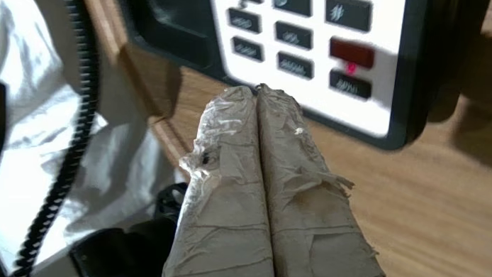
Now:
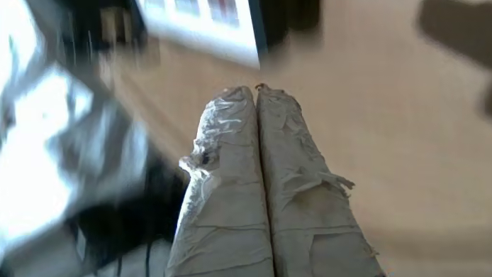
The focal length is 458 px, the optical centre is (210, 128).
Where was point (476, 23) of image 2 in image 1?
out of view
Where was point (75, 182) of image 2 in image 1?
[81, 209]
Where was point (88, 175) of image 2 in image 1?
[93, 198]
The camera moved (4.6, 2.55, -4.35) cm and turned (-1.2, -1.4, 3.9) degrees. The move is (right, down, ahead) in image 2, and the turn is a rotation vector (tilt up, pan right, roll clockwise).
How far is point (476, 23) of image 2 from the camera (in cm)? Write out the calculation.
In image 1: out of view, so can't triangulate
Depth by eye ≈ 15.9 cm
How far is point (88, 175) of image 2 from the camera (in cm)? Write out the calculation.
In image 1: (93, 198)
Lens distortion: small
Without the rotation = (93, 198) rotated by (1.2, 1.4, -3.9) degrees = (110, 195)
Shift in x = 110 - 88 = 22 px
Pixels from centre = 110 - 210 = -100 px
Depth = (focal length * move right - pixels from centre * move ahead) / shift = (458 * 4.6 - (-100) * (-4.35)) / 22 = (2106.8 - 435) / 22 = 1671.8 / 22 = 76.0 cm
